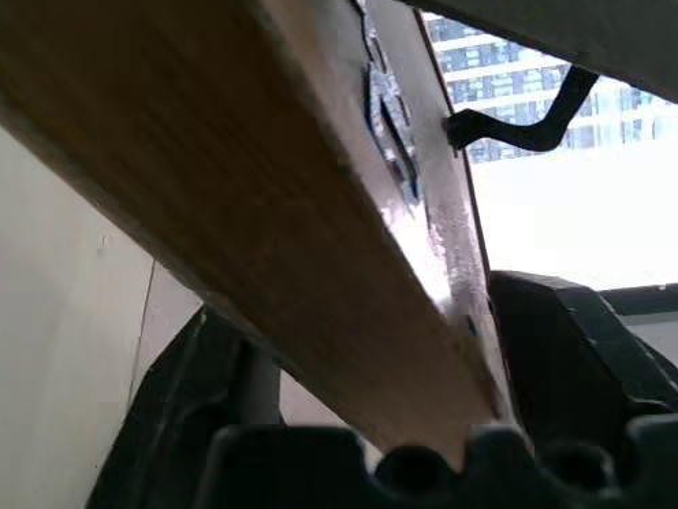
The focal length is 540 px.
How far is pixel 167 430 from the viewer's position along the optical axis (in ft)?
0.228

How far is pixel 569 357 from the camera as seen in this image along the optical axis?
75 millimetres

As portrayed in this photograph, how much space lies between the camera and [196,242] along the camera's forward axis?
2.47 inches

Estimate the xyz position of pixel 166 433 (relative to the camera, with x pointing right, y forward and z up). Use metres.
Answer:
(-0.022, 0.069, -0.023)

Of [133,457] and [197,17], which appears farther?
[133,457]

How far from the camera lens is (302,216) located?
61 mm

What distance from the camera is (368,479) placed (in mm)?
55

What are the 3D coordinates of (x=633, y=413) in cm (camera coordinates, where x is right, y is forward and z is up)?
(3.5, 6.3, -1.9)

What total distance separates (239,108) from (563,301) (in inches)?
2.12

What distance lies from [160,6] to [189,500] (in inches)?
2.16

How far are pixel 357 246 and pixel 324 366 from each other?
1.6cm

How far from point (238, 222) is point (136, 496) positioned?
0.121ft

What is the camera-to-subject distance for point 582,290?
0.082 m

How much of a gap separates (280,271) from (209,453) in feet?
0.075

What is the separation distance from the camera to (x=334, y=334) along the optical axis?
68mm

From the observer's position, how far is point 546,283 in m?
0.086

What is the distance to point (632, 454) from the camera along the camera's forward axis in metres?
0.056

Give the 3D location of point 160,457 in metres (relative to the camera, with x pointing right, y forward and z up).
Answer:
(-0.023, 0.068, -0.026)

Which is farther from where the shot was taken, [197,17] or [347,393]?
[347,393]

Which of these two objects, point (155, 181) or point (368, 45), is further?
point (368, 45)
